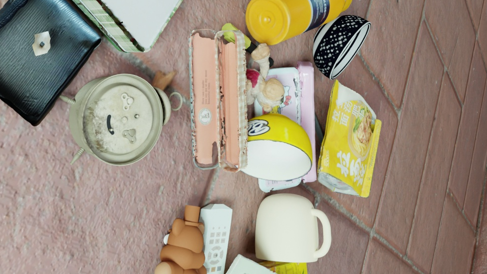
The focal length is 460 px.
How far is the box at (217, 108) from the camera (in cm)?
58.8
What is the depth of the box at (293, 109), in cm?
74.1
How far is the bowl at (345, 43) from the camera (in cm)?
82.0
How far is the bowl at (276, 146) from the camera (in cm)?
66.2
